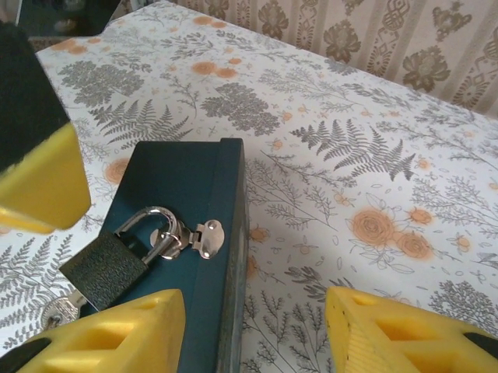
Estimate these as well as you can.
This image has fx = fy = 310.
the small silver key at (61, 311) forward offset from the gripper tips along the gripper's axis:
33 mm
the padlock L-R distance from jaws:
left 71 mm
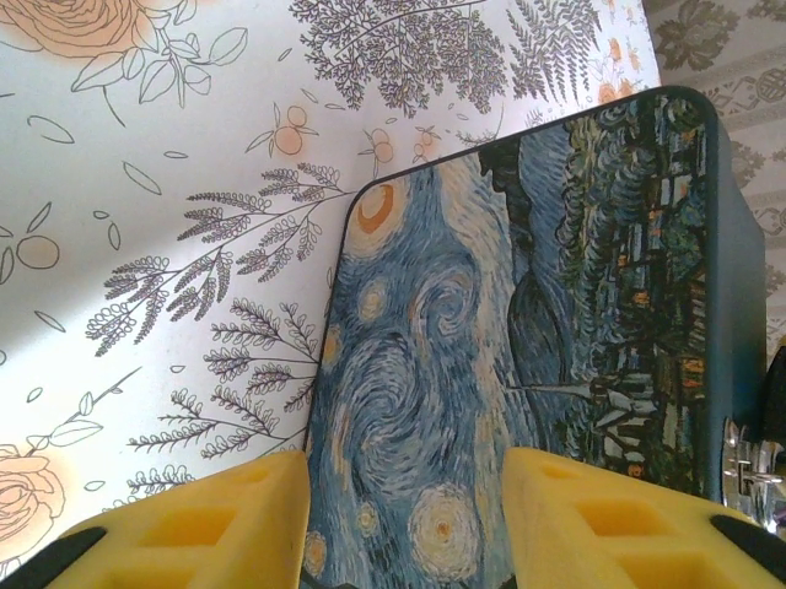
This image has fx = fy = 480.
the metal hasp forward offset from the gripper tips along the gripper's axis:
12 mm
the metal hasp L-R distance from jaws:
right 82 mm
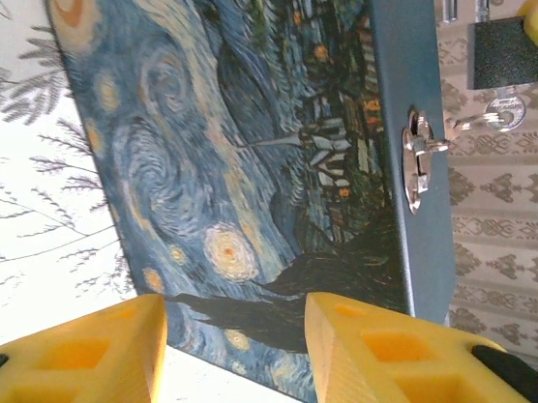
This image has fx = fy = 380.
the metal hasp at (420, 144) forward offset from the gripper tips along the gripper's axis:
27 mm
the metal hasp at (420, 144) L-R distance from jaws:
right 50 mm
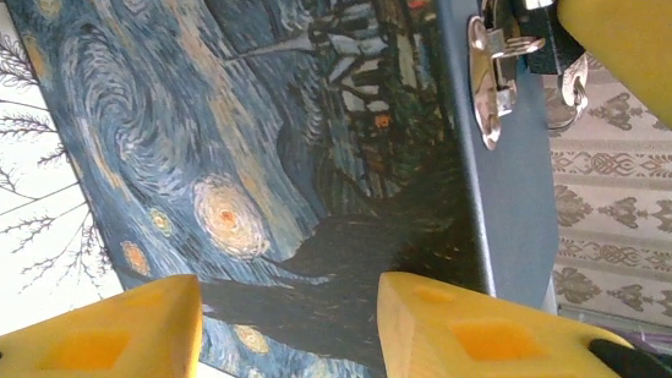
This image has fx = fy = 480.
the metal hasp at (493, 93) forward offset from the gripper tips along the gripper's axis:
7 mm
the metal hasp at (493, 93) L-R distance from jaws:
right 35 mm
